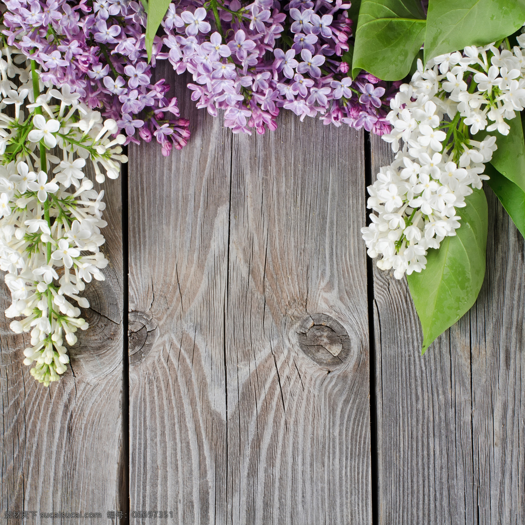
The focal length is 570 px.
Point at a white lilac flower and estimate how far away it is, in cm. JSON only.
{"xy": [44, 131], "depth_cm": 29.2}
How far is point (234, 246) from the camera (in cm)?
34.4
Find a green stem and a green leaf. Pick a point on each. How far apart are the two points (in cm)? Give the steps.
Green stem: pixel (41, 150), depth ≈ 30.7 cm
Green leaf: pixel (453, 271), depth ≈ 31.2 cm
Difference across the image ≈ 23.2 cm
Depth difference = 31.2 − 30.7 = 0.5 cm
Distance = √(difference across the image² + depth difference²) = √(23.2² + 0.5²) = 23.2 cm
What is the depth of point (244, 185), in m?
0.344
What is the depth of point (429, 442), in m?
0.345
